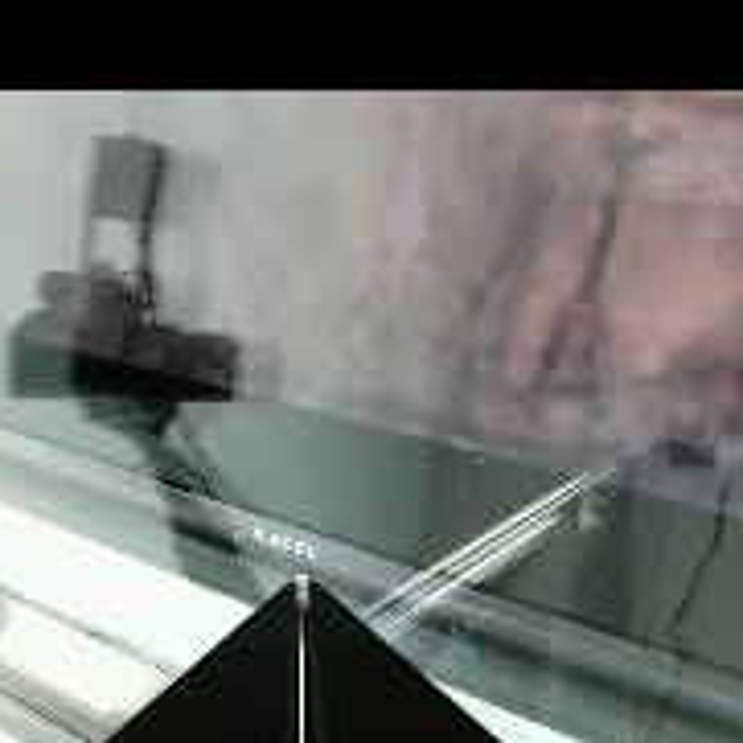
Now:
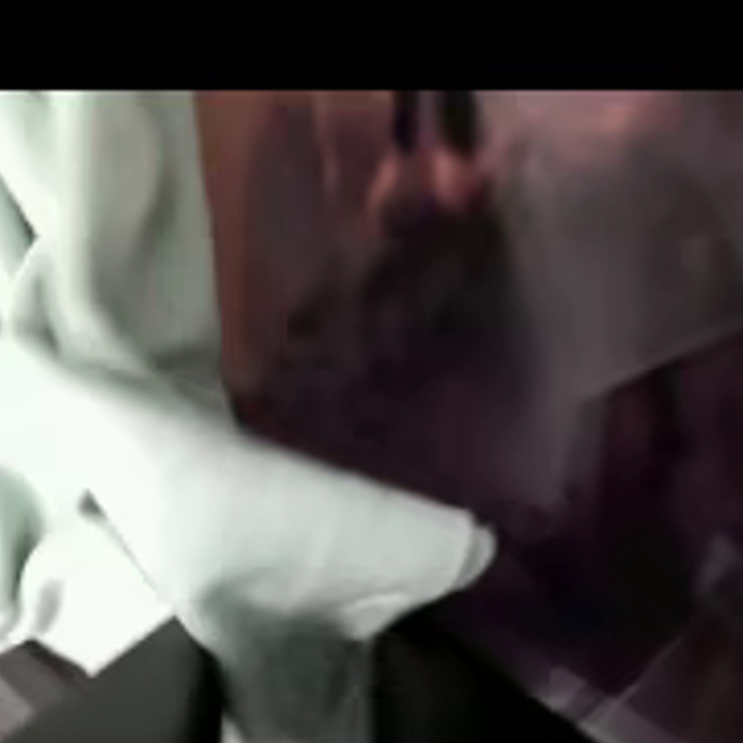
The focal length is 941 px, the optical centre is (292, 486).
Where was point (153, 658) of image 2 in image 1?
on the gripper
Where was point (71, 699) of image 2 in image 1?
on the gripper
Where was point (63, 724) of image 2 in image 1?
on the gripper
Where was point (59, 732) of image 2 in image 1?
on the gripper
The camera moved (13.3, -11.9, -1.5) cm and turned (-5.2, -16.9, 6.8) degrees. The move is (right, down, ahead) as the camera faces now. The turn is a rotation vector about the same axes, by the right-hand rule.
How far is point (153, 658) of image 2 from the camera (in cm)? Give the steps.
Match in image 1: it moves with the camera, so can't triangulate
Depth by eye ≈ 15.7 cm
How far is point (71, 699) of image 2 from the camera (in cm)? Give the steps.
Match in image 1: it moves with the camera, so can't triangulate
Depth by eye ≈ 14.8 cm
